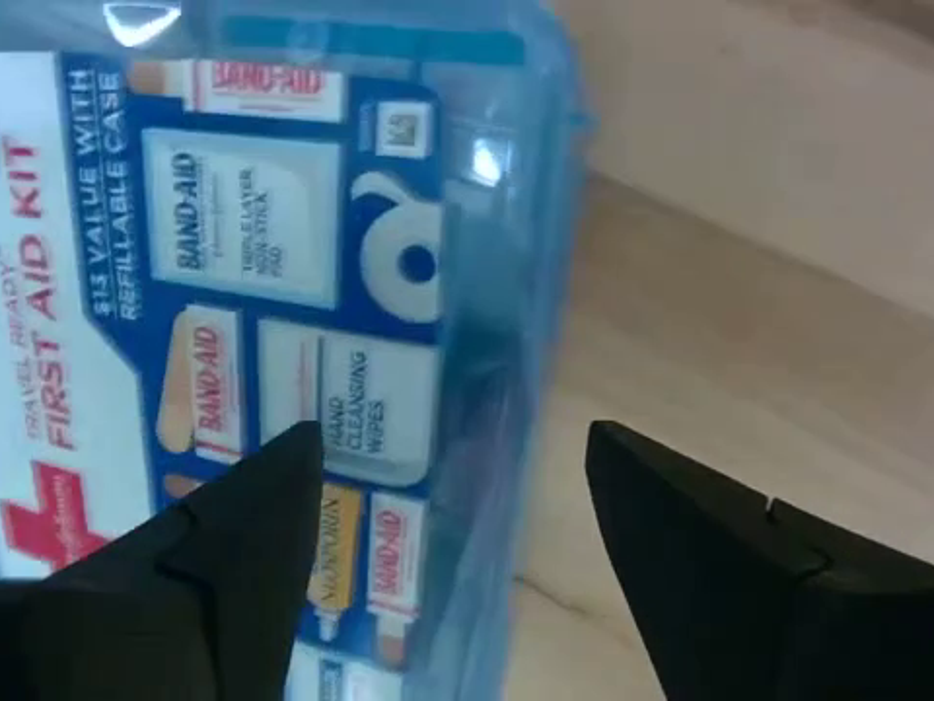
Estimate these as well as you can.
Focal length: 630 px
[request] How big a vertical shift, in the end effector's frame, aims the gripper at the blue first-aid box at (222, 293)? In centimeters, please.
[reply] up by 2.5 centimetres
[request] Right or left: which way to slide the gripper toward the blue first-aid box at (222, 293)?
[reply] left
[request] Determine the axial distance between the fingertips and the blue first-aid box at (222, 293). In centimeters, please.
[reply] roughly 1.5 centimetres
